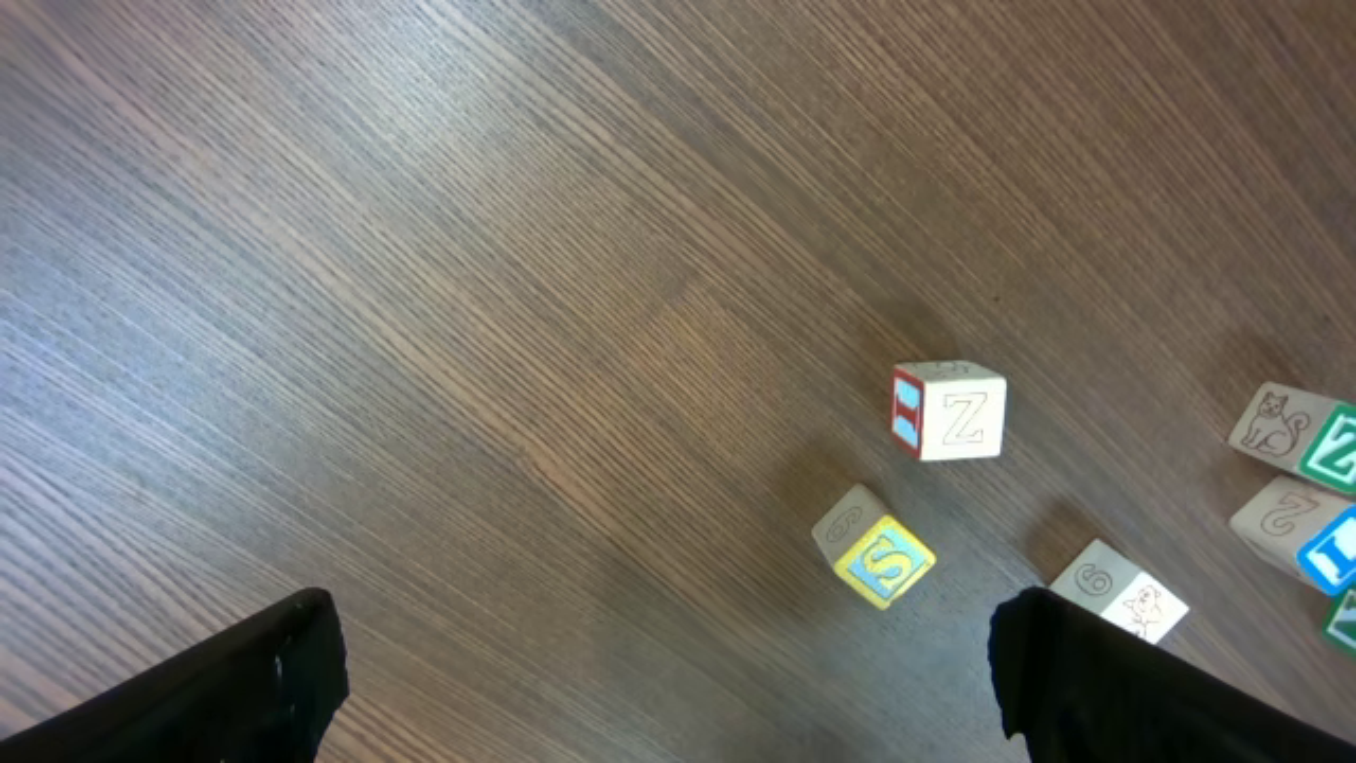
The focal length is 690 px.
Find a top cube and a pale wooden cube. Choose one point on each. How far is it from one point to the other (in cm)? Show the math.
Top cube: at (1297, 424), depth ≈ 26.3 cm
Pale wooden cube: at (948, 410), depth ≈ 24.2 cm
Offset in the image plane ≈ 14.5 cm
Depth offset = 26.3 - 24.2 = 2.1 cm
Total distance = sqrt(offset in the image plane^2 + depth offset^2) = sqrt(14.5^2 + 2.1^2) = 14.7 cm
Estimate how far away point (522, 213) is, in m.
0.245
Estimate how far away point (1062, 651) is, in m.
0.083
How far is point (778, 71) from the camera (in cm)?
24.0
